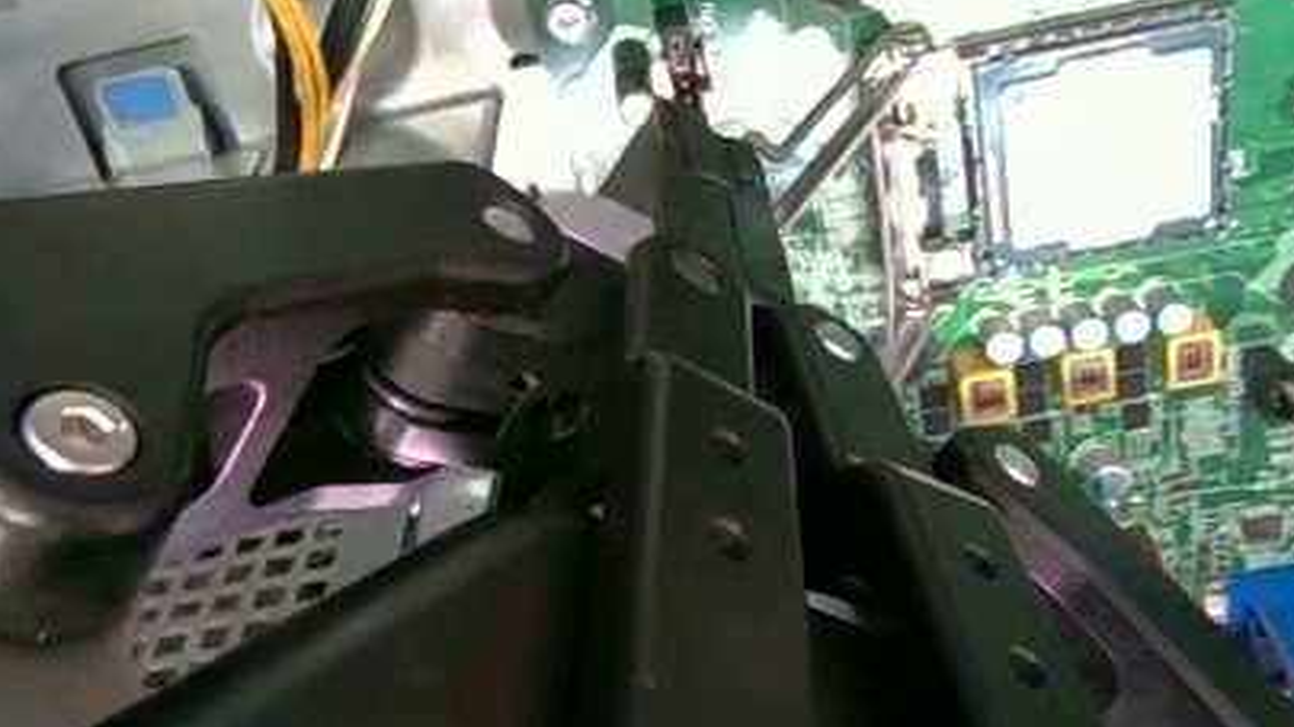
Find the cpu and give the pixel.
Answer:
column 1103, row 136
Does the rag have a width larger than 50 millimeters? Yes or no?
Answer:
The camera can't see the rag from here.
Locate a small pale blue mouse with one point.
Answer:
I don't see the small pale blue mouse anywhere in the frame.
